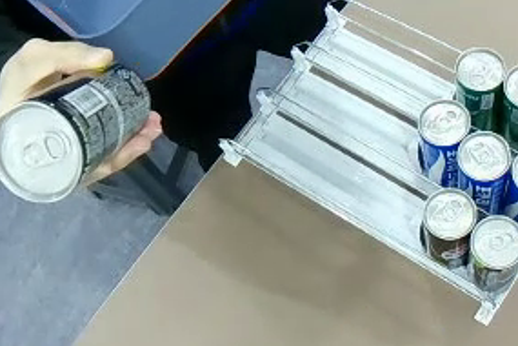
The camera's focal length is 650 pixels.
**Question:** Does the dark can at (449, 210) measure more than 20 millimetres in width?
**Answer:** Yes.

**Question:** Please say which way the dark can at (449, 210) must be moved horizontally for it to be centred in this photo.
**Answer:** Left.

